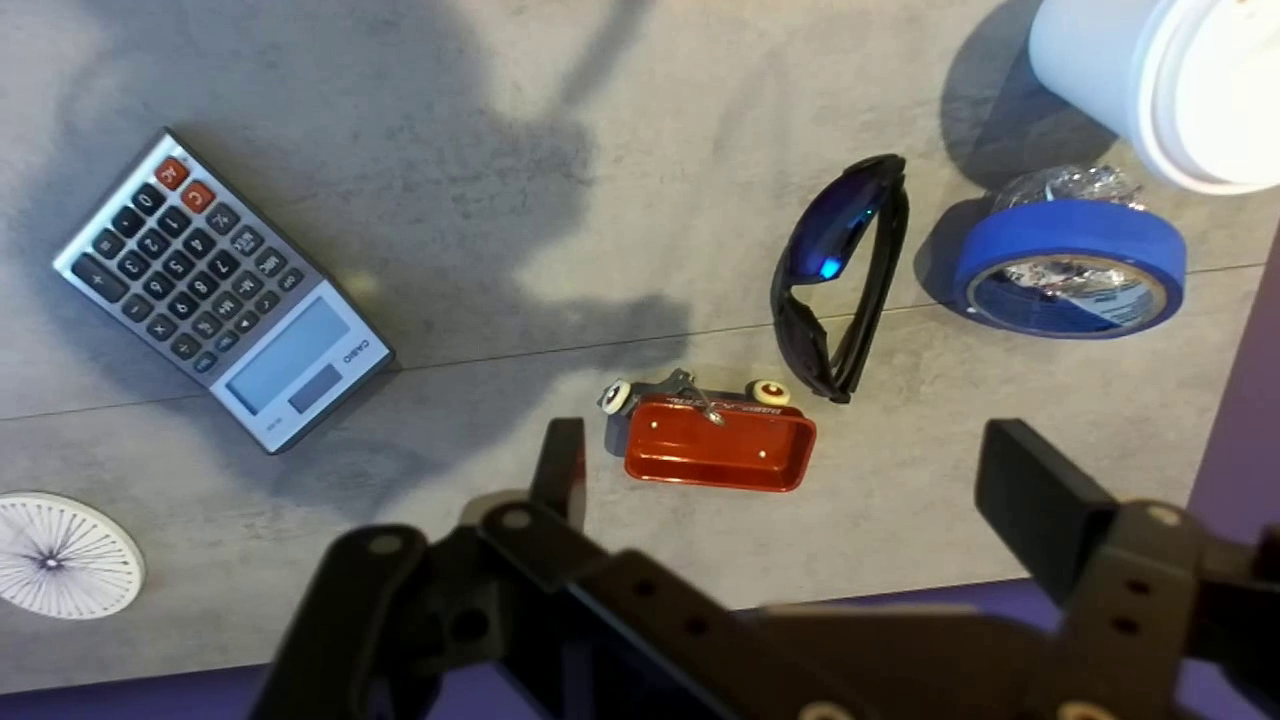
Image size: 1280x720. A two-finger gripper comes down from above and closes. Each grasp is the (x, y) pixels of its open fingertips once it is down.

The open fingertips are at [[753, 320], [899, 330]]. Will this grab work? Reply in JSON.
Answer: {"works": true}

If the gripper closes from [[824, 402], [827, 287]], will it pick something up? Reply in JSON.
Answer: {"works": false, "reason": "blocked"}

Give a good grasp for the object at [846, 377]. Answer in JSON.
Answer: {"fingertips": [[757, 303], [898, 311]]}

